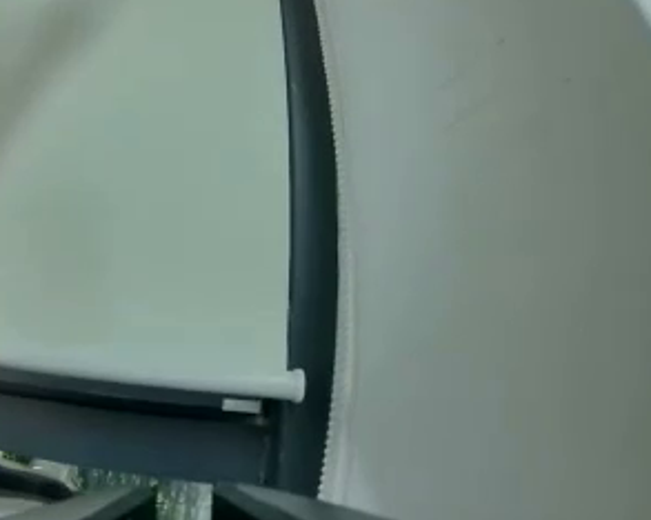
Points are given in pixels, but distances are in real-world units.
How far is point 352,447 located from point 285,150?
230 millimetres

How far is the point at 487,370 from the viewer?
0.12 meters

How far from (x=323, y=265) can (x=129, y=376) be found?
0.17 meters

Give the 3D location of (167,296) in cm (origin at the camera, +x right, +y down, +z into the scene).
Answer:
(-11.2, 2.5, 22.4)

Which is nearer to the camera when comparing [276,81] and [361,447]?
[361,447]

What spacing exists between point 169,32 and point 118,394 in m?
0.36

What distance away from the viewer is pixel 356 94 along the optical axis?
0.26 meters

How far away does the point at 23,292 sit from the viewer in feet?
0.63

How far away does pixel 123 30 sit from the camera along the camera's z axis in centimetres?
28.3

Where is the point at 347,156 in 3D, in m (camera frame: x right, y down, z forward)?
(0.019, -0.080, 0.274)

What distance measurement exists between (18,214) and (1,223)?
0.82 inches

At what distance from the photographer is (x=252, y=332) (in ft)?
0.77

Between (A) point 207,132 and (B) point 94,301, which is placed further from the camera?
(A) point 207,132

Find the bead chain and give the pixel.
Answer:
(338, 252)

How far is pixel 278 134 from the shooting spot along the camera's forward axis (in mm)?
285

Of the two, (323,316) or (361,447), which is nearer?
(361,447)

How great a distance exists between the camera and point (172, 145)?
26.0 centimetres

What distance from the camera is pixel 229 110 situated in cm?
28.2
